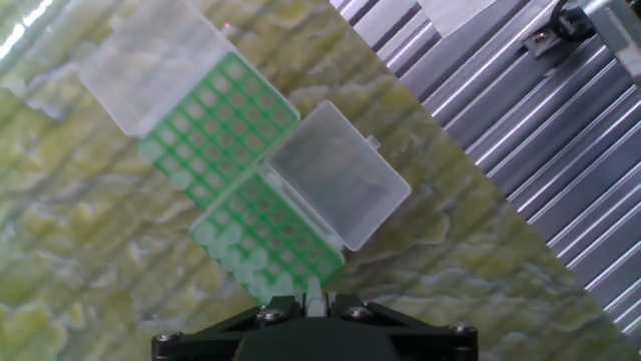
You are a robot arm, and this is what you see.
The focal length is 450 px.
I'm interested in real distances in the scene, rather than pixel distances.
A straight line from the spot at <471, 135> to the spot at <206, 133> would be 31.3 cm long.
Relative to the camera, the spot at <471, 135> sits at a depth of 54.1 cm.
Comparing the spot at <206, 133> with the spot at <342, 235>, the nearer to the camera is the spot at <206, 133>.
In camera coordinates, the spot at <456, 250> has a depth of 56.0 cm.
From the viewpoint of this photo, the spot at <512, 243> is 56.0 cm away.
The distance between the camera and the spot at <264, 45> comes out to 51.7 cm.
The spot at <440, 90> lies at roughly 53.1 cm from the camera.
